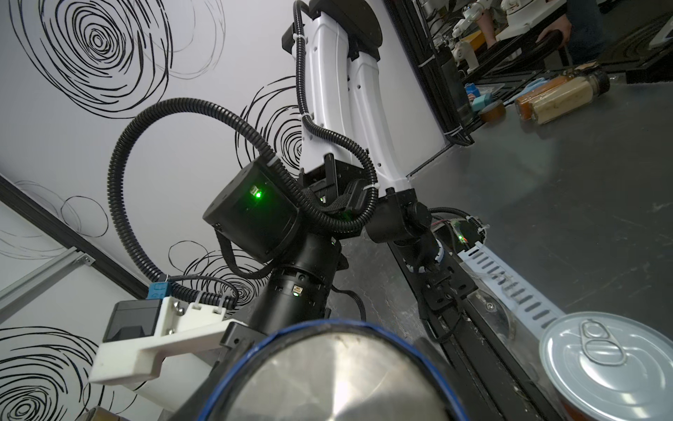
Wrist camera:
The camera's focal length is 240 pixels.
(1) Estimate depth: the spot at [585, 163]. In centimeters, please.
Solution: approx. 36.5 centimeters
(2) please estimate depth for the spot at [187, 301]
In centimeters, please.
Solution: approx. 18.9 centimeters
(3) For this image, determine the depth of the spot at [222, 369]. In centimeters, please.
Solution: approx. 7.0 centimeters
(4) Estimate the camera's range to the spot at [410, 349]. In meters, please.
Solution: approx. 0.075 meters
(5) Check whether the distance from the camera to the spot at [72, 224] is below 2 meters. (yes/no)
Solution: yes
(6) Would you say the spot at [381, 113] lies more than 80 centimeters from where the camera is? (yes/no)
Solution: no
